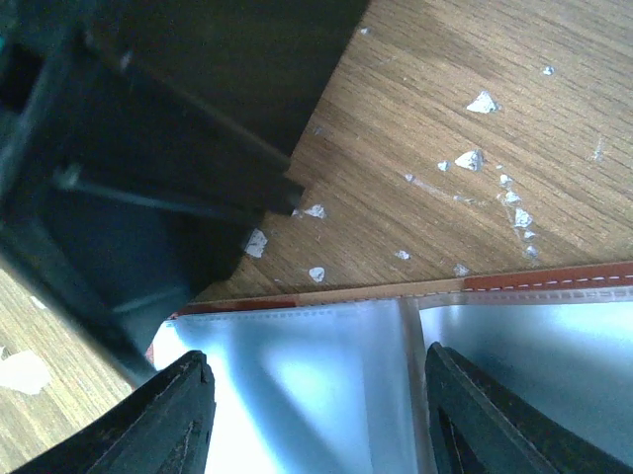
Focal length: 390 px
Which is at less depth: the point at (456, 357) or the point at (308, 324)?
Closer: the point at (456, 357)
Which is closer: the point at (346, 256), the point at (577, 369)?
the point at (577, 369)
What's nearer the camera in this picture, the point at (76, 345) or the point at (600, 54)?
The closer one is the point at (600, 54).
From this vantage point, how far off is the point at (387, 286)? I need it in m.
0.104 meters from the camera.
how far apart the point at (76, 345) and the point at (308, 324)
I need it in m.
I'd say 0.091 meters.
